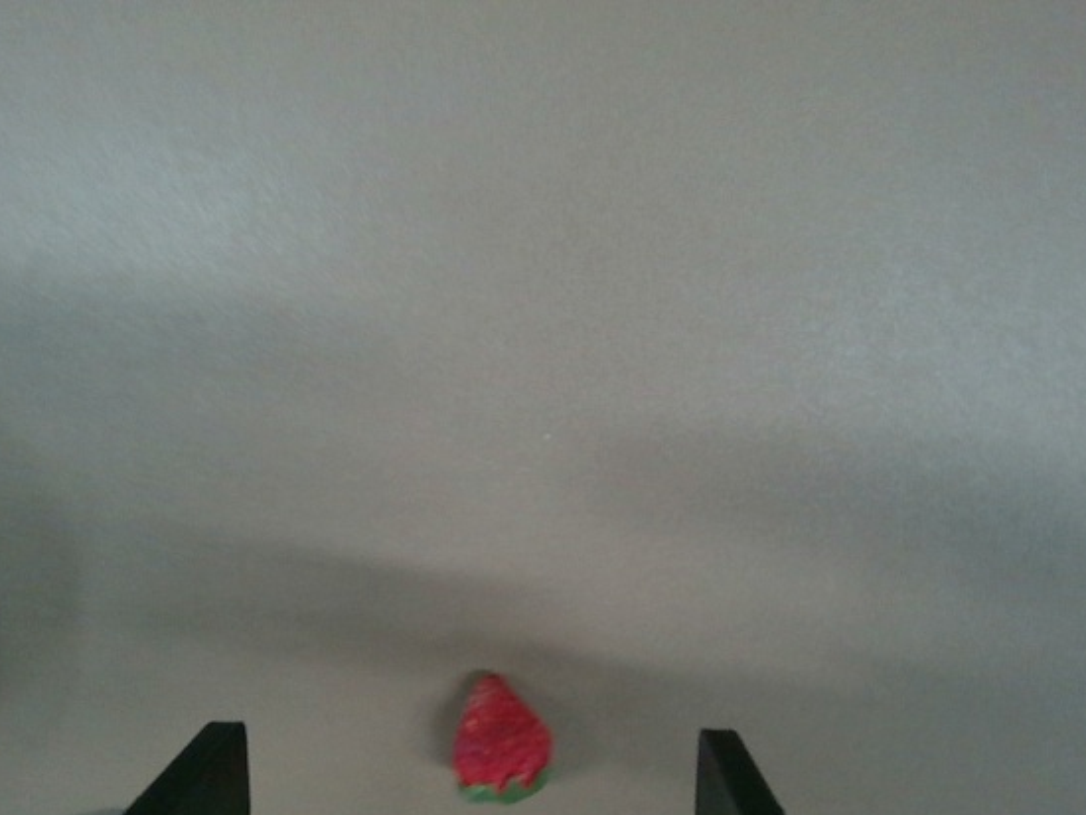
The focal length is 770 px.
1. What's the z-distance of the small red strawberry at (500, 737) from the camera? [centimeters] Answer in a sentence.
It's about 22.8 centimeters away.
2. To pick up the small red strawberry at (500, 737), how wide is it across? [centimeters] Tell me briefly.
About 3.1 centimeters.
